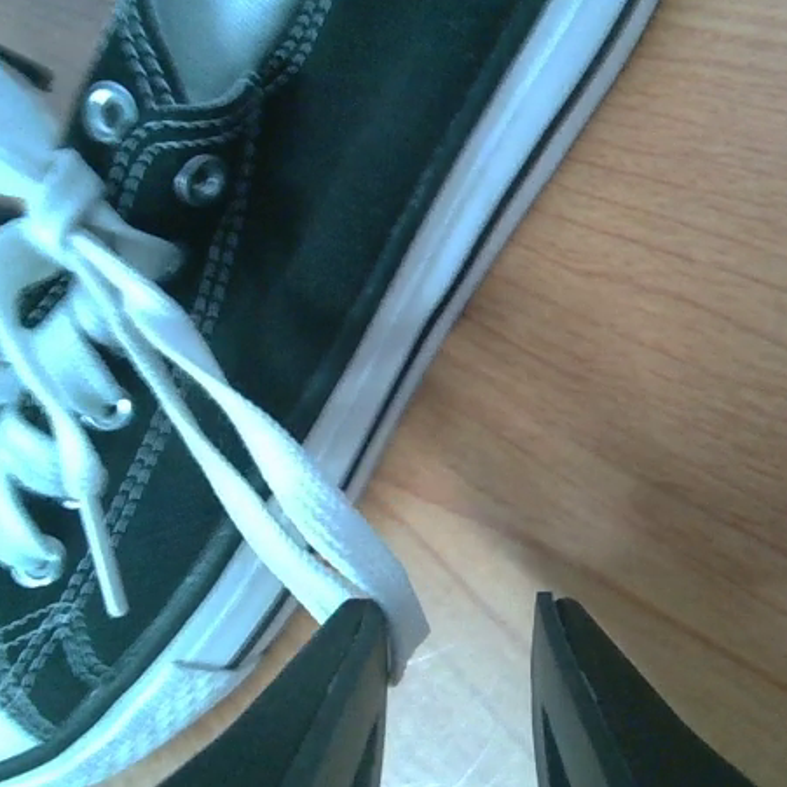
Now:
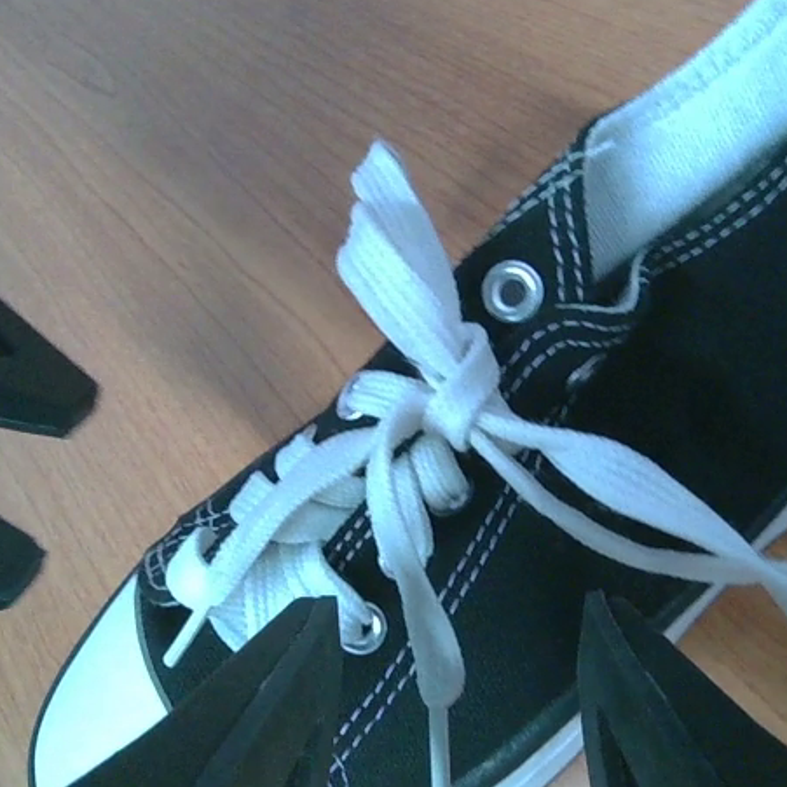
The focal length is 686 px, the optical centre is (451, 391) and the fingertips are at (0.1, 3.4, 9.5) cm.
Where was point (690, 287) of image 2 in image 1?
[306, 83]
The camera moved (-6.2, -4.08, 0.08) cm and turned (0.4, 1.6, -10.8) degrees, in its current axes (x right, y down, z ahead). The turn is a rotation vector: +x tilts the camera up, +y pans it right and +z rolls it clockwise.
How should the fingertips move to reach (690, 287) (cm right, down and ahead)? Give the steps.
In image 1: (306, 83)
Lens distortion: small
Without the rotation = (306, 83) rotated by (-0.4, -1.6, 10.8) degrees = (347, 64)
Disparity in x = 347 - 690 = -343 px
Pixels from centre = 347 - 451 = -104 px
Depth = (focal length · move right - pixels from centre · move ahead) / disparity = (686 · (-6.2) - (-104) · 0.08) / (-343) = (-4253.2 - (-8.32)) / (-343) = -4244.88 / (-343) = 12.4 cm
Right of the camera = (x - centre x) · depth / focal length = (690 - 451) · 12.4 / 686 = 4.3 cm
Down from the camera = (y - centre y) · depth / focal length = (287 - 391) · 12.4 / 686 = -1.9 cm
From the fingertips = (right, down, depth) - fingertips = (4.3, -1.9, 12.4) - (0.1, 3.4, 9.5) = (4.2, -5.3, 2.9) cm
Between the fingers? no
